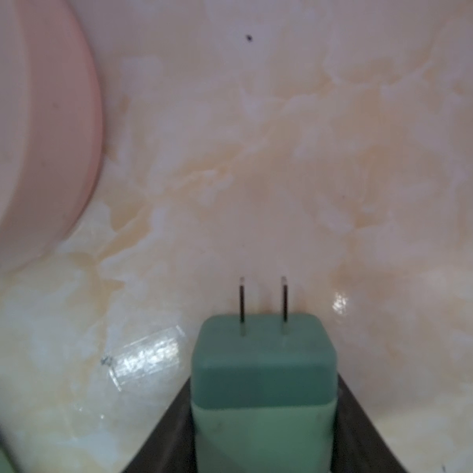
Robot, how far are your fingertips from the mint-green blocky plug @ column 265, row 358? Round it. About 3 cm.
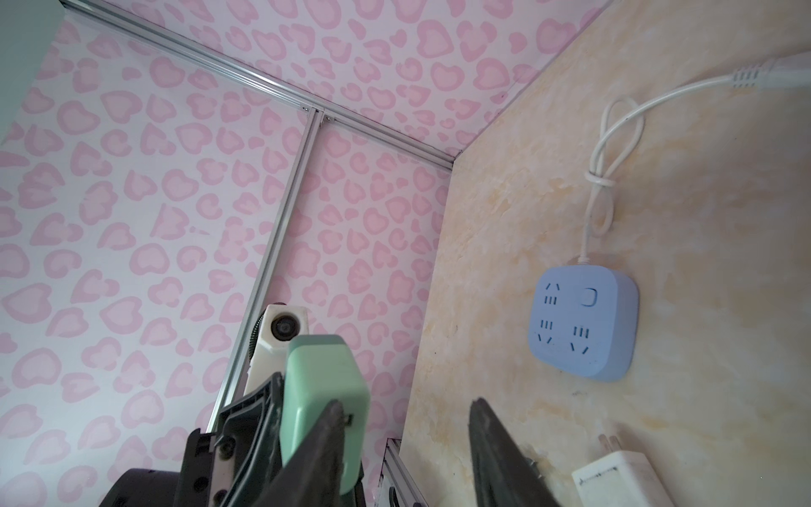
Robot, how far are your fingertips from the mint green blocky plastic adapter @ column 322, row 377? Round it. About 3 cm.
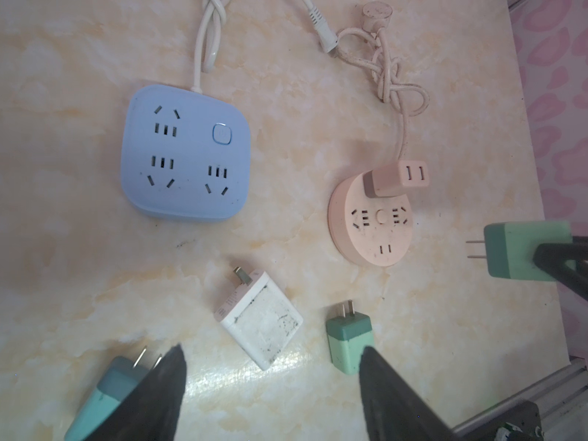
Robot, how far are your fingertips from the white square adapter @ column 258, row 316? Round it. About 11 cm.
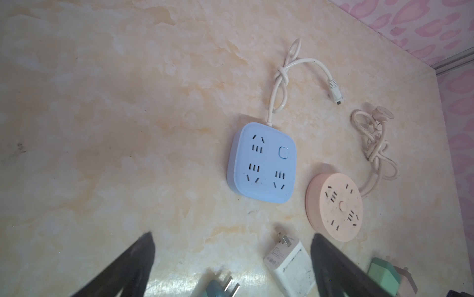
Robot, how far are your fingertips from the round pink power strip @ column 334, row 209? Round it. About 24 cm.
